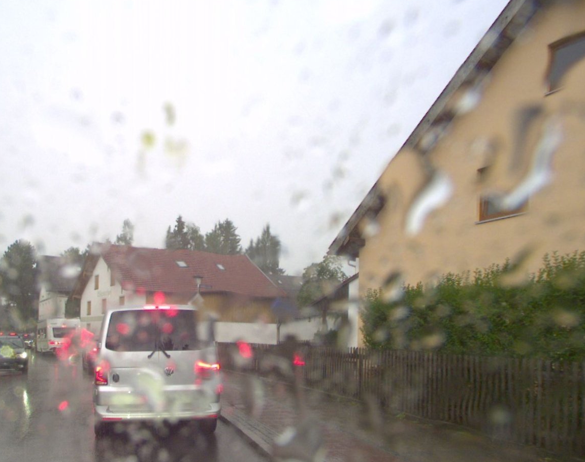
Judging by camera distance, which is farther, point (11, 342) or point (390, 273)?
point (11, 342)

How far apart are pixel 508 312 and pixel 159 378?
4.50 m

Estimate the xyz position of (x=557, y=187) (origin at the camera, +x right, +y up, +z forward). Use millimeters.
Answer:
(4877, 674, 11765)

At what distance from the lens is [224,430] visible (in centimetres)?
632

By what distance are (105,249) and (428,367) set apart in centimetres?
3701

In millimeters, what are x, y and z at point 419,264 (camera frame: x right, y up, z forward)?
(3006, -959, 14004)

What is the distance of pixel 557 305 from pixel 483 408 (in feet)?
5.75

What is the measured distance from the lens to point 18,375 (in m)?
16.2

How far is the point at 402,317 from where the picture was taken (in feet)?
29.2

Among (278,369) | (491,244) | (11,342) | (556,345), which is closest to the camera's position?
(556,345)

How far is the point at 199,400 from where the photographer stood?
20.8 ft

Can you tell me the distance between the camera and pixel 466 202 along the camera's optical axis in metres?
13.2

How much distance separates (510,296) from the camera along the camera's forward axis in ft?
23.9

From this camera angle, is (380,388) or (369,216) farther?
(369,216)

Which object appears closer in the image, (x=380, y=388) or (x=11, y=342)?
(x=380, y=388)

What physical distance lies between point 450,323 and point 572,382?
79.2 inches

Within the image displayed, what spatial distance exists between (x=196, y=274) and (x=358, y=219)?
1143 inches

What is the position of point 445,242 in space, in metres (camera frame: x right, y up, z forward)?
(3.42, -0.39, 13.49)

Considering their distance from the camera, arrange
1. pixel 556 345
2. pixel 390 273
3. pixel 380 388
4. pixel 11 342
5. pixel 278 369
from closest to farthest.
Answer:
pixel 556 345, pixel 380 388, pixel 278 369, pixel 390 273, pixel 11 342

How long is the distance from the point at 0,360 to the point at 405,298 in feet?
48.7

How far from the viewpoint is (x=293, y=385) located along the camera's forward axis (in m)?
12.5

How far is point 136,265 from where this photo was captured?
39737 mm

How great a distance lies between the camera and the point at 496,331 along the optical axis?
23.7ft
